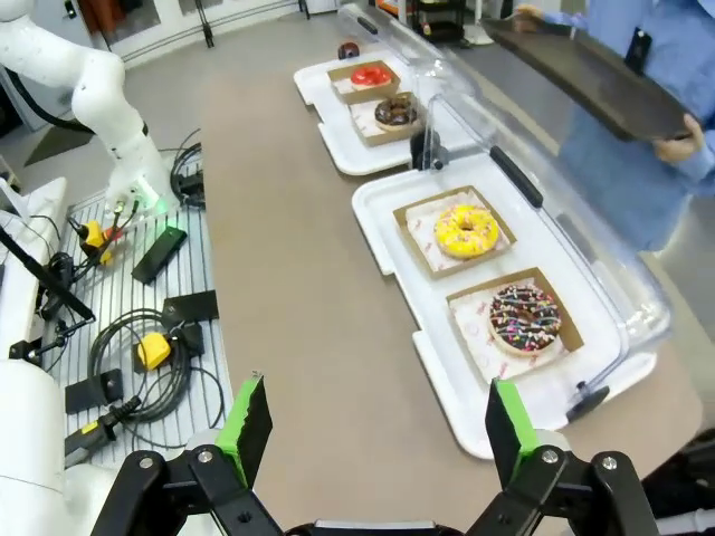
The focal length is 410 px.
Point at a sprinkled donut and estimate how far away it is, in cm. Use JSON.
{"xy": [525, 318], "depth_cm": 48.6}
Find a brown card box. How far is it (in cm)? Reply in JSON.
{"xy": [400, 214], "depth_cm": 60.7}
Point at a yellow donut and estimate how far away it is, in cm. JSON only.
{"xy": [467, 229], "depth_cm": 60.3}
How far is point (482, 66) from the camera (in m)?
2.75
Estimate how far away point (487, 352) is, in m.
0.49
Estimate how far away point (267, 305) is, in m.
0.57
